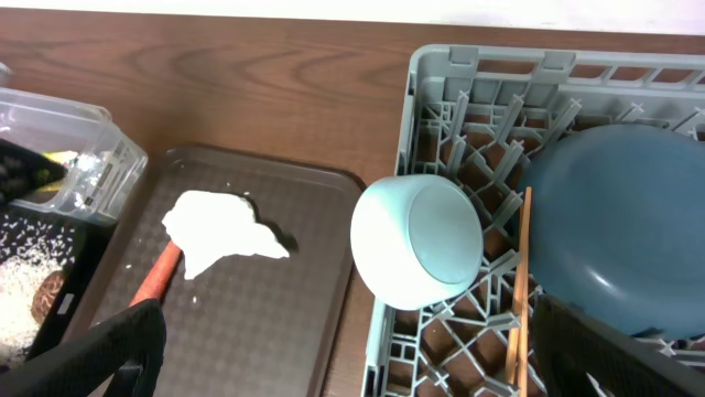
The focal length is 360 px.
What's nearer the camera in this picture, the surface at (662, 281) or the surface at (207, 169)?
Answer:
The surface at (662, 281)
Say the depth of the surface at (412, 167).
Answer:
Roughly 411 millimeters
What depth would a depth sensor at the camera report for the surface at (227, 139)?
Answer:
Roughly 494 millimeters
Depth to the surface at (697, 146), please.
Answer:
Roughly 304 millimeters
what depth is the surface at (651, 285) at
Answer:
Roughly 275 millimeters
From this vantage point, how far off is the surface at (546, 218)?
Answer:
Roughly 310 millimeters
